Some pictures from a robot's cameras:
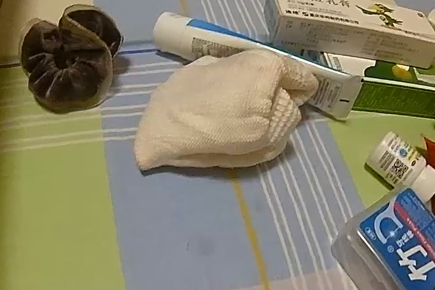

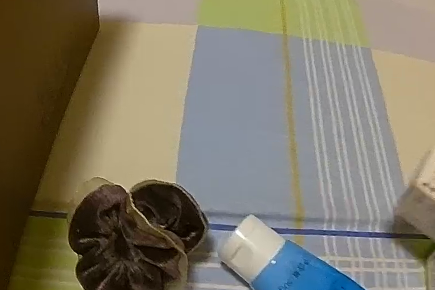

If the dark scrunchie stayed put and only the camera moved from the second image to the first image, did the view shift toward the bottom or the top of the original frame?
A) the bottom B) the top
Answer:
A
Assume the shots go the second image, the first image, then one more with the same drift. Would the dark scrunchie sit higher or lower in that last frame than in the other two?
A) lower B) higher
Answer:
B
